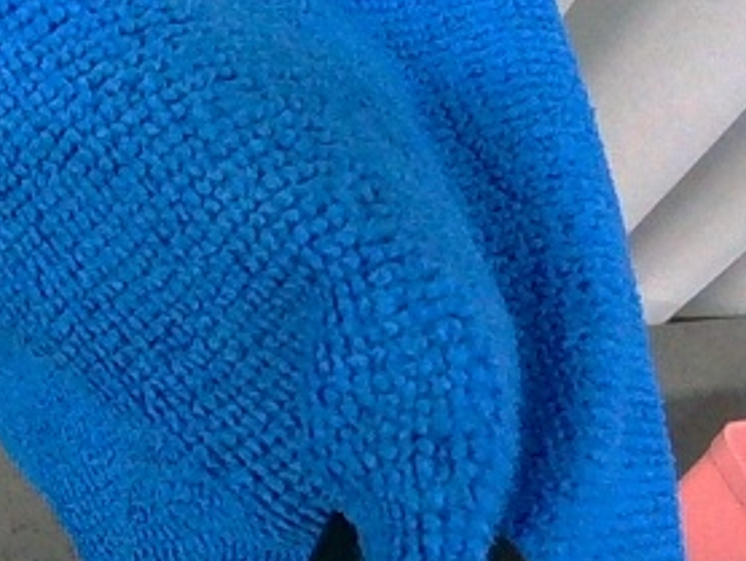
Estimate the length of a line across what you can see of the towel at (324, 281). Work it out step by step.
Actual size ~ 8.4 cm
Endpoints: (8, 452), (599, 134)
Size in pixels = sqrt((599 - 8)**2 + (452 - 134)**2) = 671 px
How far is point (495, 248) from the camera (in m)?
0.122
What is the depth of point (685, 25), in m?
0.510
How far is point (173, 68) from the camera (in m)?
0.098
